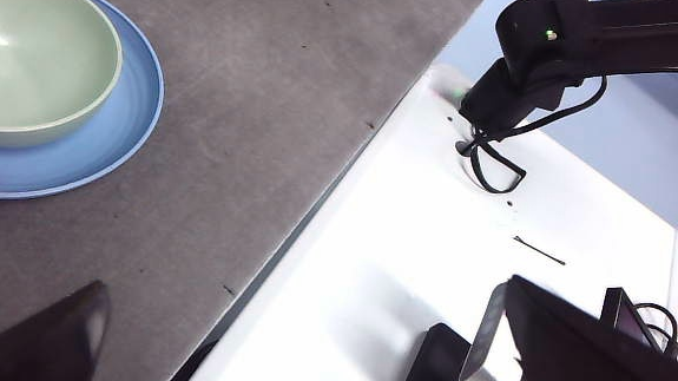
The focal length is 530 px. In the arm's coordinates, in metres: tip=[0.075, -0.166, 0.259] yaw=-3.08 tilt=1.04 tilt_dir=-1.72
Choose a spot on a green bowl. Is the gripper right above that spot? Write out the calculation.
Green bowl: pixel (17, 53)
Spot straight below the gripper: below the picture
Gap right in the picture ≈ -0.157 m
Gap up in the picture ≈ 0.260 m
Picture right, in the arm's axes = (cos(yaw), sin(yaw)) = (cos(-3.08), sin(-3.08)) = (-0.998, -0.062)
Picture up, in the arm's axes = (-sin(yaw), cos(yaw)) = (0.062, -0.998)
Move = gap right × picture right + gap up × picture up = -0.157 × (-0.998, -0.062) + 0.260 × (0.062, -0.998) = (0.173, -0.250) m
Target = tip + move = (0.075, -0.166) + (0.173, -0.250) = (0.248, -0.416) m
Length of the move = √(0.173² + (-0.250)²) = 0.304 m
Lined up (within 0.02 m)? 0.304 ≥ 0.02, so no
